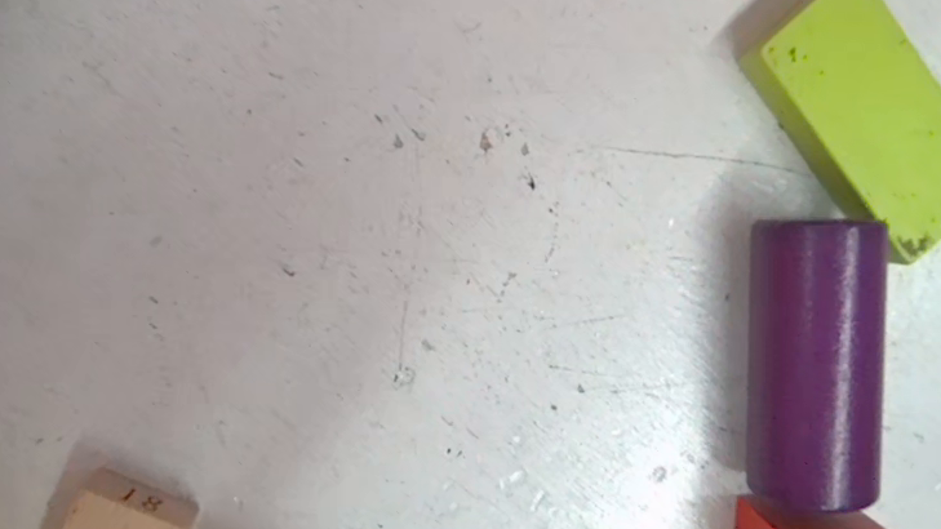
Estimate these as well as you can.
The purple bar never gets reached by a sideways scan starting at the image centre if the scan goes which way, left or right?
left
If this photo were mirrored left to right, would the purple bar end up on the right half?
no
